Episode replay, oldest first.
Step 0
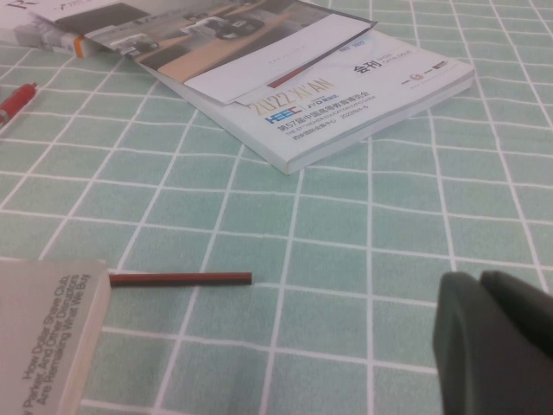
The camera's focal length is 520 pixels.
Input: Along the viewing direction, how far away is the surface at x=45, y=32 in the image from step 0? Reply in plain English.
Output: About 0.524 m.
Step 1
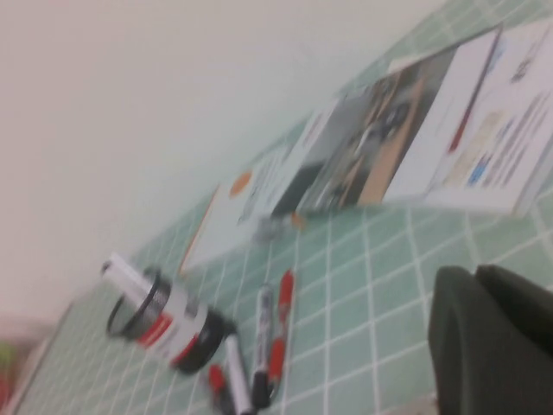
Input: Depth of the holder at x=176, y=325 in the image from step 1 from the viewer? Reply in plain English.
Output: Approximately 0.559 m.
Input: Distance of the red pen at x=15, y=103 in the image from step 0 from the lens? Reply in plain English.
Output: Close to 0.438 m.
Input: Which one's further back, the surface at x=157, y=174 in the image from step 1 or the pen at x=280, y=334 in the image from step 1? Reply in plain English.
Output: The surface at x=157, y=174 in the image from step 1.
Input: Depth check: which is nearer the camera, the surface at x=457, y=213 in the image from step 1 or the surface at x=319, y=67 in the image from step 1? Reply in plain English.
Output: It looks like the surface at x=457, y=213 in the image from step 1 is nearer.
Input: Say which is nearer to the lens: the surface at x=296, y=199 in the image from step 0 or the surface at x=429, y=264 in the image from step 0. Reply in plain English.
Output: The surface at x=429, y=264 in the image from step 0, it seems.
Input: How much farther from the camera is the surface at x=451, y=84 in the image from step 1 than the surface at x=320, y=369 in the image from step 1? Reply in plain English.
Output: About 0.087 m.
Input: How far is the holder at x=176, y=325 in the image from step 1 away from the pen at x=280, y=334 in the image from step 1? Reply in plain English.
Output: 0.126 m
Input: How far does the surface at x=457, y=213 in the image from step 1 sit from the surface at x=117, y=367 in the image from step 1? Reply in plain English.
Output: 0.573 m
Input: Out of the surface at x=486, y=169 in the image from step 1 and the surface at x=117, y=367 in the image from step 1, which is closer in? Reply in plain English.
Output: It looks like the surface at x=486, y=169 in the image from step 1 is nearer.
